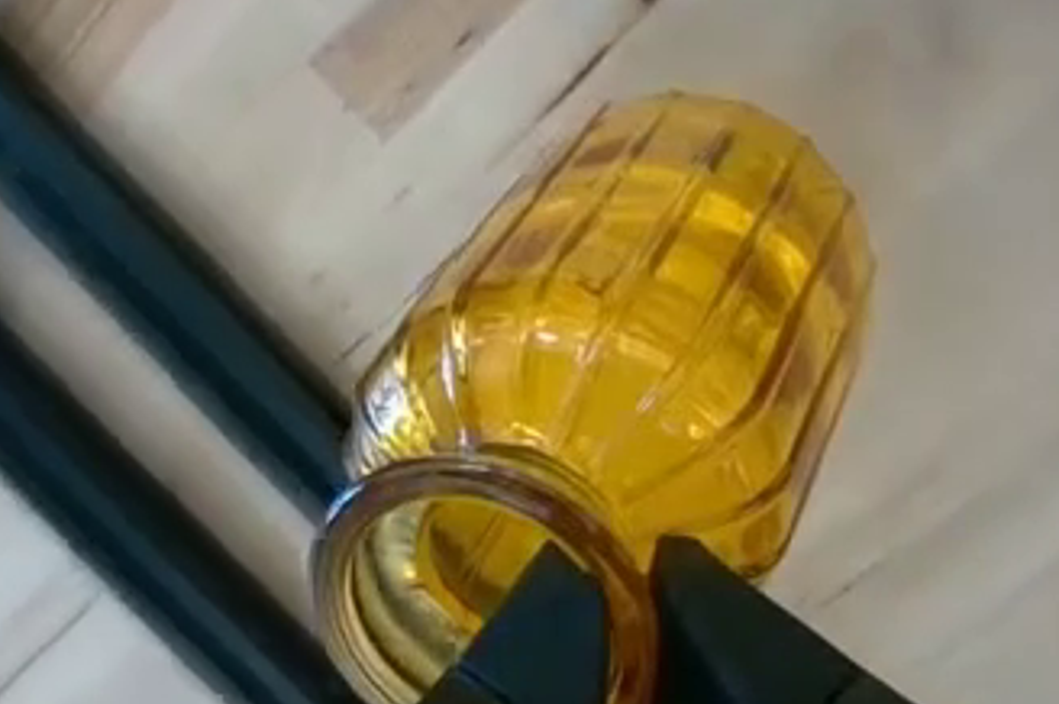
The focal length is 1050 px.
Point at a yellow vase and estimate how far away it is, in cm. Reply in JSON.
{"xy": [615, 366], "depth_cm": 11.4}
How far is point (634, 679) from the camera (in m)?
0.093
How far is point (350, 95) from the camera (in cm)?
23.4
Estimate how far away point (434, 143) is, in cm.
23.4
